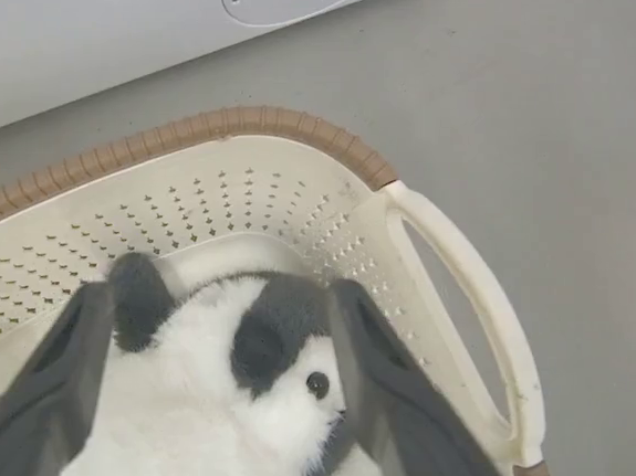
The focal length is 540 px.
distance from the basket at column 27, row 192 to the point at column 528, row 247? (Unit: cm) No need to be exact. approximately 31 cm
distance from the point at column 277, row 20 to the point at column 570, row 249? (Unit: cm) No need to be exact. approximately 25 cm
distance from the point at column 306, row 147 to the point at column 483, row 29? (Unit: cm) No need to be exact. approximately 24 cm
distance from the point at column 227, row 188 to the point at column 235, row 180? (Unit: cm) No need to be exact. approximately 1 cm
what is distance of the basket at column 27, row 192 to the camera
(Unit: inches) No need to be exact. approximately 8 in
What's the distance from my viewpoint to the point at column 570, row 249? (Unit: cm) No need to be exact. approximately 39 cm
